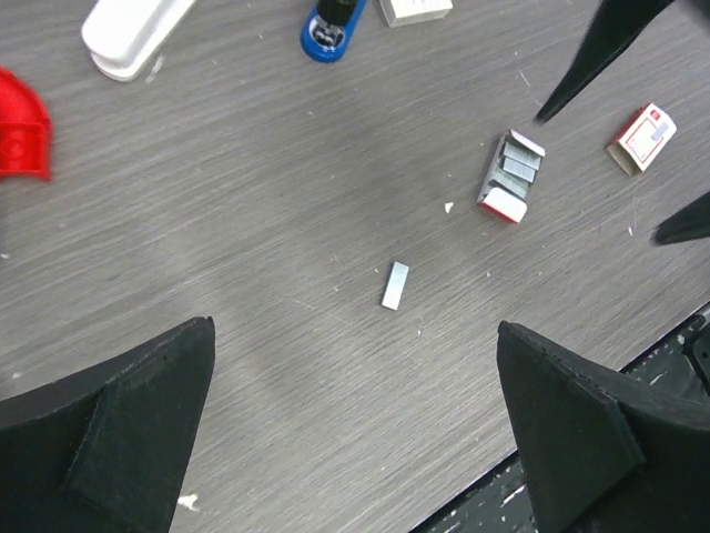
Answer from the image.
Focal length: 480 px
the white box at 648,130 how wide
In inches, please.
About 1.6in.

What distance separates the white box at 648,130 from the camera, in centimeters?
About 44.4cm.

